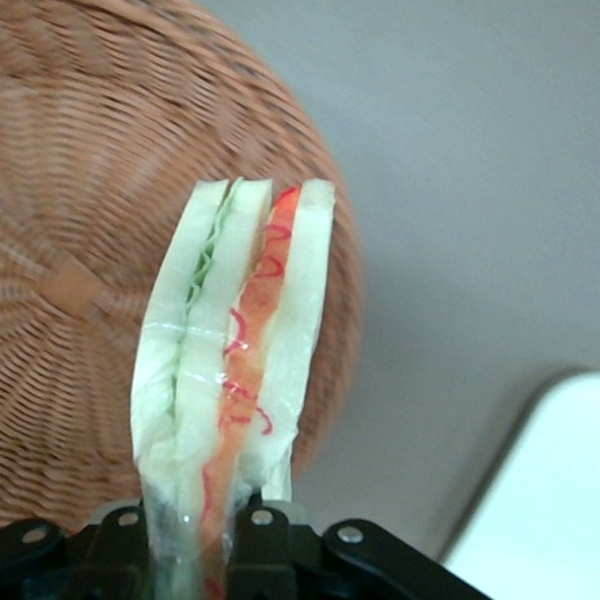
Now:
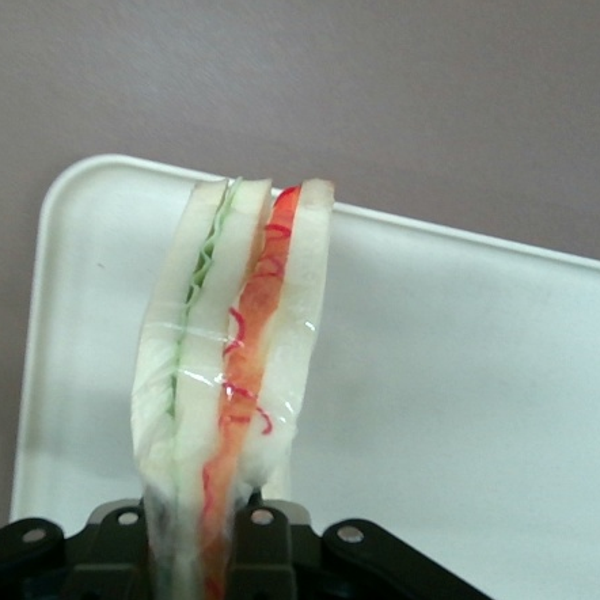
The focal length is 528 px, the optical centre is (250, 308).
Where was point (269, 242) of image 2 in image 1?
moved
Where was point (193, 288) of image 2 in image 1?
moved
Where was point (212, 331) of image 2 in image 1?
moved
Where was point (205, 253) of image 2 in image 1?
moved
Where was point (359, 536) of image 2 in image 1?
on the gripper
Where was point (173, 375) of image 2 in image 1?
moved
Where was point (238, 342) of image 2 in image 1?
moved
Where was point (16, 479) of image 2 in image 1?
hidden
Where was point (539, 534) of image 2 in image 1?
out of view
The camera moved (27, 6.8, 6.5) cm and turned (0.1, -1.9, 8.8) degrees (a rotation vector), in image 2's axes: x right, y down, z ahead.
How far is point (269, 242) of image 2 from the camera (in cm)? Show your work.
In image 1: it moved, so can't triangulate
Depth by eye ~ 15.4 cm
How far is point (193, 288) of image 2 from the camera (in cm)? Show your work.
In image 1: it moved, so can't triangulate
Depth by eye ~ 14.5 cm
